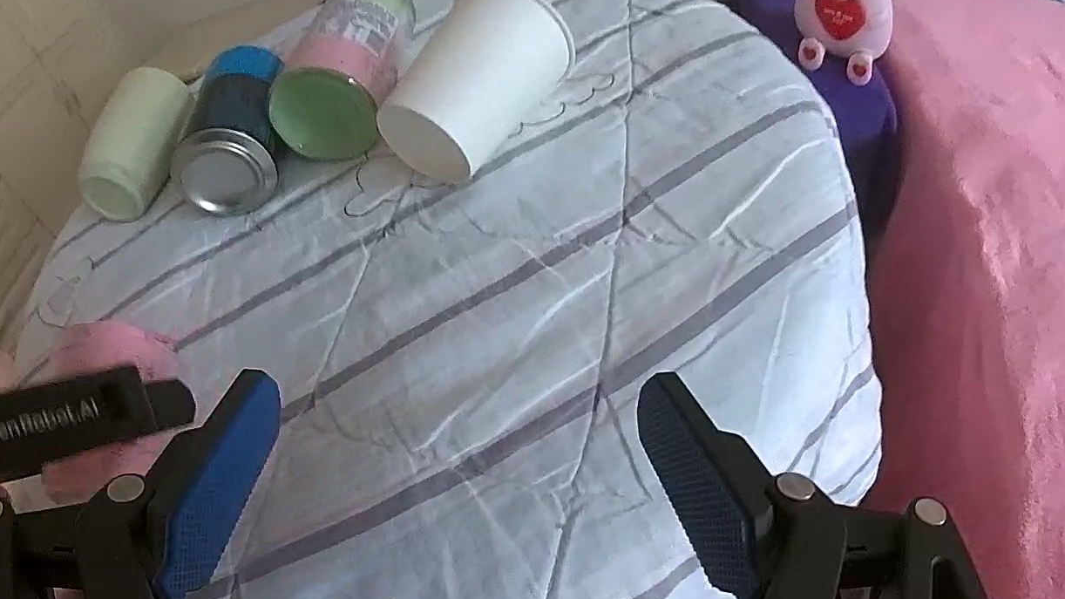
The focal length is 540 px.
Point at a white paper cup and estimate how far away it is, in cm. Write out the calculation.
Pixel: (502, 51)
Opposite edges: (424, 47), (525, 116)
Size in the image = √((525 − 424)² + (116 − 47)²) = 122 px
Actual size ≈ 5.9 cm
Depth = focal length × actual size / size in the image = 540 × 5.9 / 122 = 26.1 cm
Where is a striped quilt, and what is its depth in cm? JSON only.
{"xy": [458, 555], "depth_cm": 14.1}
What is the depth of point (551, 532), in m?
0.14
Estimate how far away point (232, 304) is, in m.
0.25
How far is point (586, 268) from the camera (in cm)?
20.1
